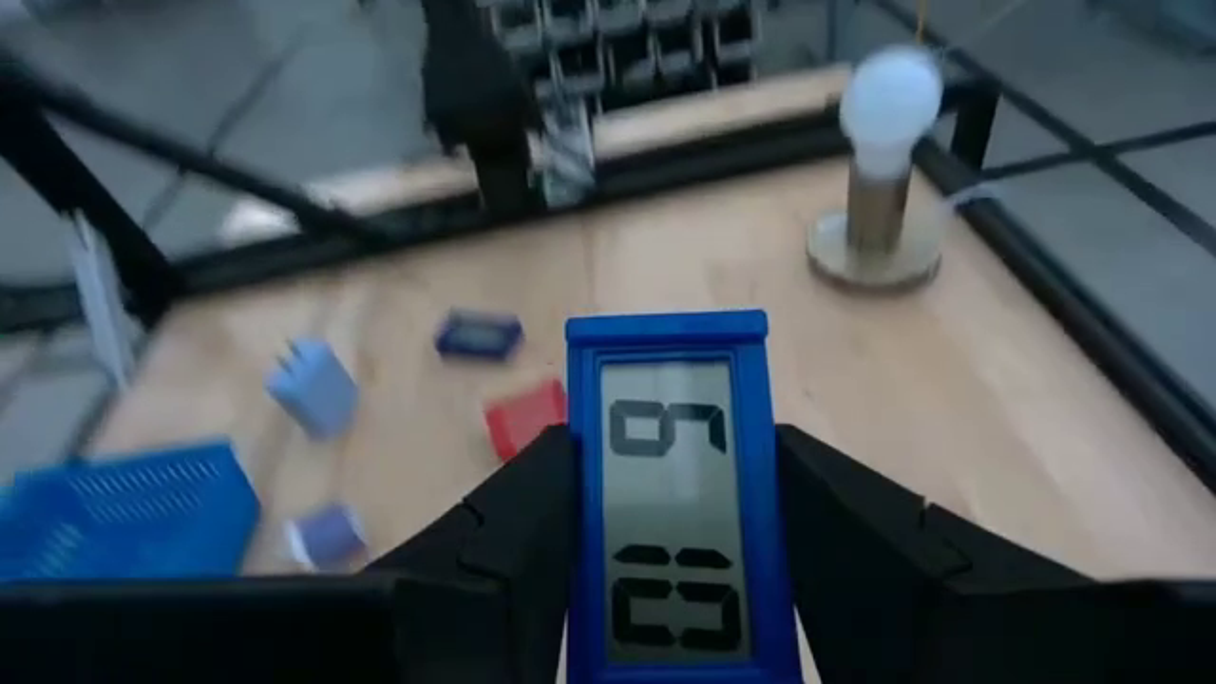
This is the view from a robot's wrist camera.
Q: Looking at the small blue block seen at [310, 386], how wide is it? Reply in plain English.
A: Something like 6.5 cm.
Q: For this image, determine the depth of the grey digit display seen at [673, 538]. Reply in plain English.
A: It's about 9.6 cm away.
Q: What's the distance to the red block seen at [525, 411] from the camera position? Reply in plain English.
A: Maybe 39.6 cm.
